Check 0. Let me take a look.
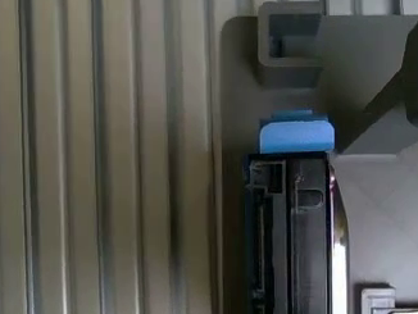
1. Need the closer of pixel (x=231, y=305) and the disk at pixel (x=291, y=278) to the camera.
The disk at pixel (x=291, y=278).
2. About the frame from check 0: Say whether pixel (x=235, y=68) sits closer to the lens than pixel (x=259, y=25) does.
Nope.
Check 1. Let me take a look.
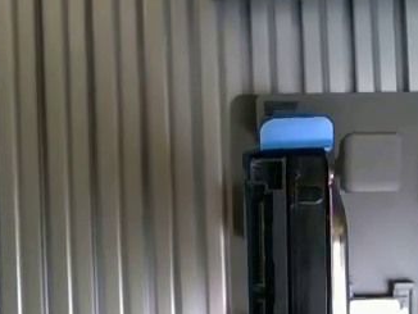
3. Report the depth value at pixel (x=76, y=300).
0.39 m.
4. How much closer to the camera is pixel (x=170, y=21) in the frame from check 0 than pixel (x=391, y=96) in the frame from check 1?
0.09 m.
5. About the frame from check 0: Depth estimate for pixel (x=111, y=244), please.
0.28 m.
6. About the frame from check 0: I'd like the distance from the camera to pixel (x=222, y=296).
0.26 m.
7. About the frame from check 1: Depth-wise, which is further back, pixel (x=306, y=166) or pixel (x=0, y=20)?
Pixel (x=0, y=20).
